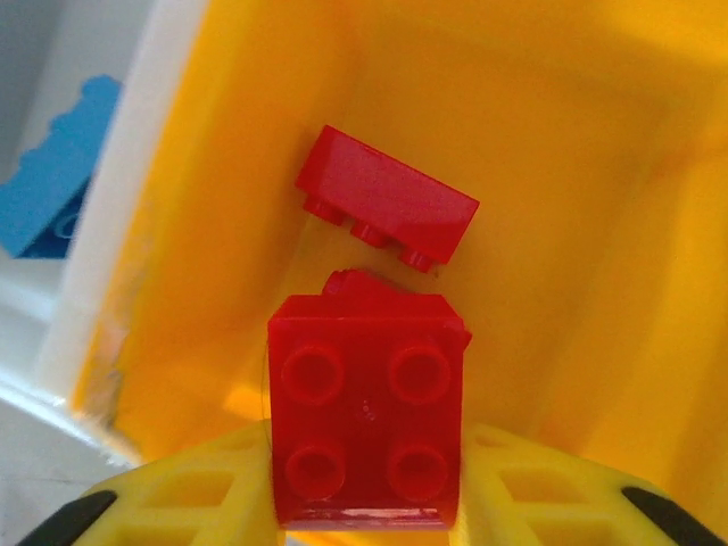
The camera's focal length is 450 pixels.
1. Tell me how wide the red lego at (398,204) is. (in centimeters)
2 centimeters
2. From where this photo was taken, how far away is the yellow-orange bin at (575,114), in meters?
0.14 meters
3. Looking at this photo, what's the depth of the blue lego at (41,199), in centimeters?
14 centimeters
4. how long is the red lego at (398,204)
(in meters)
0.05 meters
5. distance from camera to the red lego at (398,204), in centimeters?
12 centimeters
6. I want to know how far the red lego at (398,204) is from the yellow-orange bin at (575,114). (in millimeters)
72 millimeters
